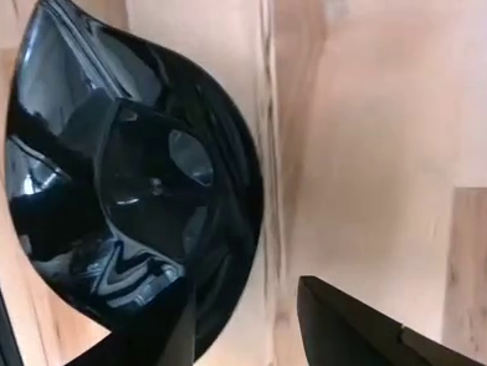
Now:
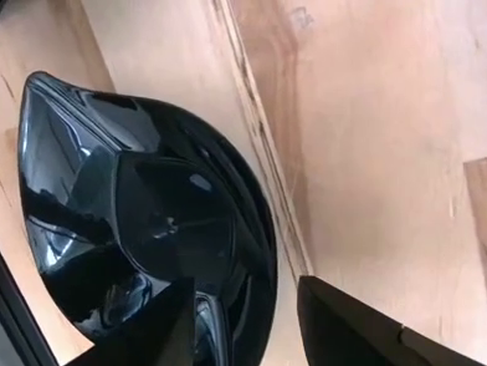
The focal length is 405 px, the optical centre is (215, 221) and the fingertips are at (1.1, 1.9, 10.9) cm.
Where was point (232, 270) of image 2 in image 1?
[211, 246]
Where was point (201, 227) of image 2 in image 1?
[187, 195]
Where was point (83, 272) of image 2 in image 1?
[57, 211]
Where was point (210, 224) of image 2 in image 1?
[197, 194]
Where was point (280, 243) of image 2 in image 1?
[263, 228]
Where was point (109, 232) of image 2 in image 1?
[92, 178]
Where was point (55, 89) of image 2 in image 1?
[67, 12]
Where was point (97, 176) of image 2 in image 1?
[93, 116]
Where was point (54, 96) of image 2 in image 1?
[64, 20]
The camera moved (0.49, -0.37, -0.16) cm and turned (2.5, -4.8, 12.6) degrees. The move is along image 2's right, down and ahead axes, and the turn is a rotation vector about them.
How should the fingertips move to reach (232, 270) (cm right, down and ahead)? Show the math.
Match in image 1: (211, 246)
Lens distortion: small
Without the rotation = (211, 246) rotated by (-2.5, 4.8, -12.6) degrees = (252, 260)
Parallax in x = 252 - 232 = 20 px
Pixels from centre = 252 - 215 = 37 px
Depth = (focal length × move right - pixels from centre × move ahead) / parallax = (405 × 0.49 - 37 × (-0.16)) / 20 = (198.45 - (-5.92)) / 20 = 204.37 / 20 = 10.2 cm
Right of the camera = (x - centre x) × depth / focal length = (232 - 215) × 10.2 / 405 = 0.4 cm
Down from the camera = (y - centre y) × depth / focal length = (270 - 221) × 10.2 / 405 = 1.2 cm
From the fingertips = (right, down, depth) - fingertips = (0.4, 1.2, 10.2) - (1.1, 1.9, 10.9) = (-0.7, -0.7, -0.7) cm
Would the fingertips close on that exact spot? yes
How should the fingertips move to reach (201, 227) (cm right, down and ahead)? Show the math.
Match in image 1: (187, 195)
Lens distortion: small
Without the rotation = (187, 195) rotated by (-2.5, 4.8, -12.6) degrees = (218, 216)
Parallax in x = 218 - 201 = 17 px
Pixels from centre = 218 - 215 = 3 px
Depth = (focal length × move right - pixels from centre × move ahead) / parallax = (405 × 0.49 - 3 × (-0.16)) / 17 = (198.45 - (-0.48)) / 17 = 198.93 / 17 = 11.7 cm
Right of the camera = (x - centre x) × depth / focal length = (201 - 215) × 11.7 / 405 = -0.4 cm
Down from the camera = (y - centre y) × depth / focal length = (227 - 221) × 11.7 / 405 = 0.2 cm
From the fingertips = (right, down, depth) - fingertips = (-0.4, 0.2, 11.7) - (1.1, 1.9, 10.9) = (-1.5, -1.7, 0.8) cm
Would the fingertips close on that exact spot? maybe
